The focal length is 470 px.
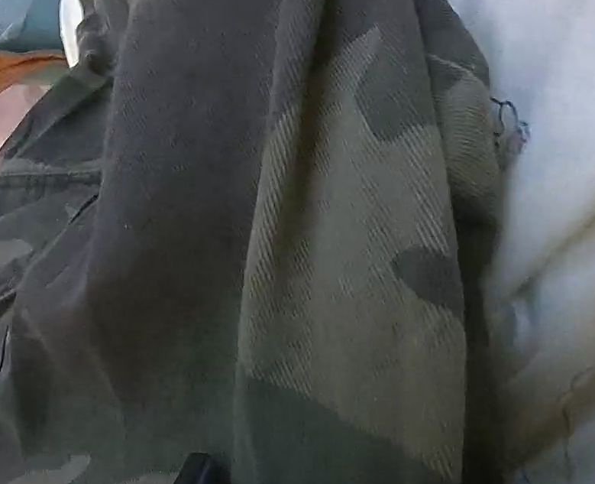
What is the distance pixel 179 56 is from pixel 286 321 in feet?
0.24

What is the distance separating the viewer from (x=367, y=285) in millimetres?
84

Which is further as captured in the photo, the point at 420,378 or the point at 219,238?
the point at 219,238

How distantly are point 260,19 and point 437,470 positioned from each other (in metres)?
0.10

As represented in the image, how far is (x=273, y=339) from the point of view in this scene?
0.294 feet

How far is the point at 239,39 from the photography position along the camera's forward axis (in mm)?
108

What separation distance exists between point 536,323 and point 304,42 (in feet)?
0.24

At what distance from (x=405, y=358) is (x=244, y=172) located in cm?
5.6

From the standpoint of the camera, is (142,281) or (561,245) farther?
(142,281)

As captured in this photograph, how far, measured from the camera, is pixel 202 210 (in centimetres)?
11.0

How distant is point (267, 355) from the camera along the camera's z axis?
90mm

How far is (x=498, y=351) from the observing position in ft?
0.29

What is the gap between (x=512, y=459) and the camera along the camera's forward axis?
0.09 m

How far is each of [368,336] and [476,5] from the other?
8.5 cm

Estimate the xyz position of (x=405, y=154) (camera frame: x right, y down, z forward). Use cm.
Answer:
(2.0, -1.7, 8.6)

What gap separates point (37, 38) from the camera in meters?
0.39

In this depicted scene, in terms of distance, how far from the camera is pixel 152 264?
0.11 m

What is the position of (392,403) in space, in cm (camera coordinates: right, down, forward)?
(1.6, 2.8, 7.7)

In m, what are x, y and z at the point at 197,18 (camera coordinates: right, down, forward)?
(-0.027, -0.060, 0.113)

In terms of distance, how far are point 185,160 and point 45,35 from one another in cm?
41.0
